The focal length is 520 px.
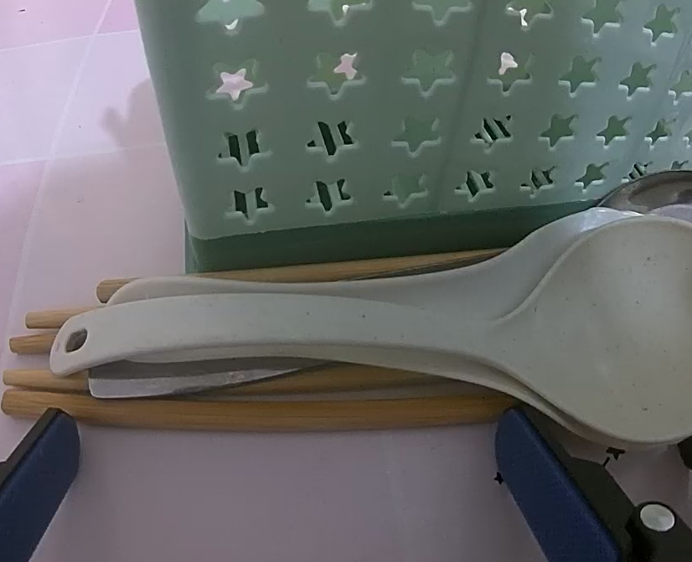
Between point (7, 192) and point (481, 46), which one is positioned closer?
point (481, 46)

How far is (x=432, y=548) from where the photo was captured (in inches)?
3.90

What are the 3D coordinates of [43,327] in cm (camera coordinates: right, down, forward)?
(-7.9, 1.3, 11.9)

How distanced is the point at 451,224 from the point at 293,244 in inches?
1.57

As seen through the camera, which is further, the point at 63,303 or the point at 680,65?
the point at 63,303

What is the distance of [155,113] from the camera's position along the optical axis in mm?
175

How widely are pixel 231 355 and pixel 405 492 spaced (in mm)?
48

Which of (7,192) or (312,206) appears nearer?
(312,206)

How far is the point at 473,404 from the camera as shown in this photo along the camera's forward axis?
11.5 centimetres

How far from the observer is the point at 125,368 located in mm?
106

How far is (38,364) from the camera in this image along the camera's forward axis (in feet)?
0.370

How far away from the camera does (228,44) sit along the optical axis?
0.252ft

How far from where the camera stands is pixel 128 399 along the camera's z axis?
108 mm

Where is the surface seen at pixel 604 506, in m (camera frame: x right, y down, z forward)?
(0.043, 0.036, 0.071)

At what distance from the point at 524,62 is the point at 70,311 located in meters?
0.123

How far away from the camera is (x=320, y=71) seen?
0.281 feet

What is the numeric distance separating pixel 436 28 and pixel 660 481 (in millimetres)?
120

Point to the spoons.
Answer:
(537, 326)
